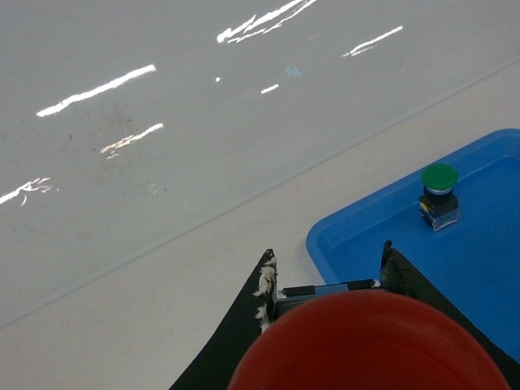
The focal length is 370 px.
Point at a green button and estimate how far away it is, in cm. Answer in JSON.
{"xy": [439, 176], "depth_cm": 39.0}
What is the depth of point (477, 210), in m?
0.44
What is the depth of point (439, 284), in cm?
38.4
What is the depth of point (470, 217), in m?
0.43
